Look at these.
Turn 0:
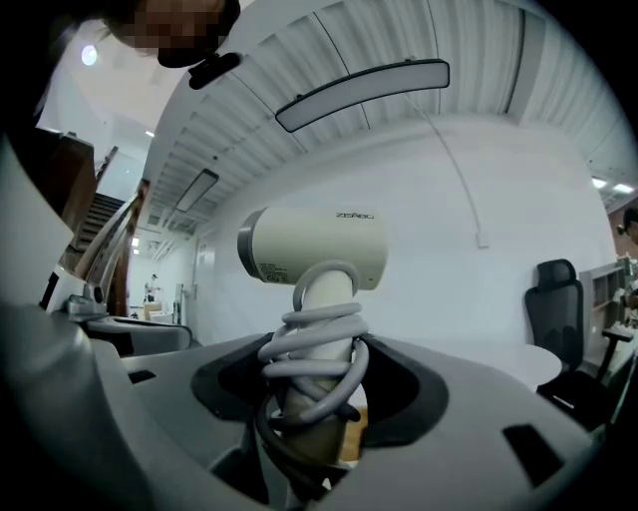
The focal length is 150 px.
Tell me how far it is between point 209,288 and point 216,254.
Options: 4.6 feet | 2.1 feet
2.1 feet
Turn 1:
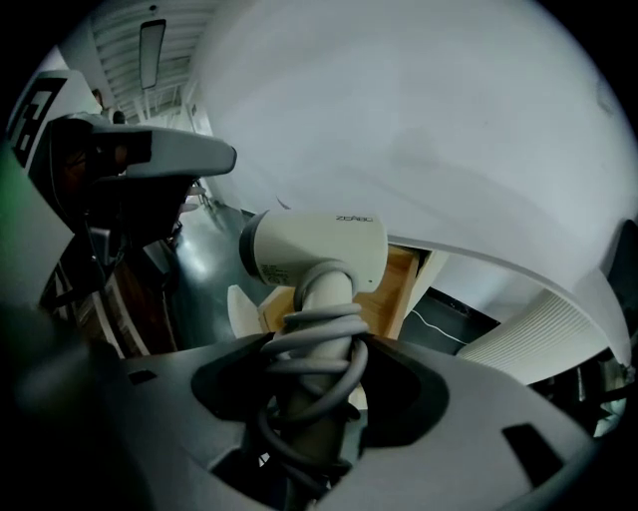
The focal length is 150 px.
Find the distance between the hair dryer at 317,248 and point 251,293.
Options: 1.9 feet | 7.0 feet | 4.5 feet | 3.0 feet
4.5 feet
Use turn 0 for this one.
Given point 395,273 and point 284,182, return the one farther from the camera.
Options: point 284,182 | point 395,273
point 284,182
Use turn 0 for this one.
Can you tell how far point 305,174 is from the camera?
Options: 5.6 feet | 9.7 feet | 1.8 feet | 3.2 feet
5.6 feet
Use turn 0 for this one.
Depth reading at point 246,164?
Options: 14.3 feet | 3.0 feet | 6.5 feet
6.5 feet
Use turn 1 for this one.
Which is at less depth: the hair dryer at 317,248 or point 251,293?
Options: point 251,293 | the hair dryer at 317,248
the hair dryer at 317,248
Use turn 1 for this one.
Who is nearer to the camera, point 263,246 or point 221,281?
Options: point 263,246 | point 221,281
point 263,246
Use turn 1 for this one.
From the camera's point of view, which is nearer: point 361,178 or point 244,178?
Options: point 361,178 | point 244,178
point 361,178
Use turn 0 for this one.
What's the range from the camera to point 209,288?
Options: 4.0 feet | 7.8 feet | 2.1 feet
7.8 feet
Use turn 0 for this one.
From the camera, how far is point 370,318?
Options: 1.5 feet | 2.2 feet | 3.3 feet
3.3 feet
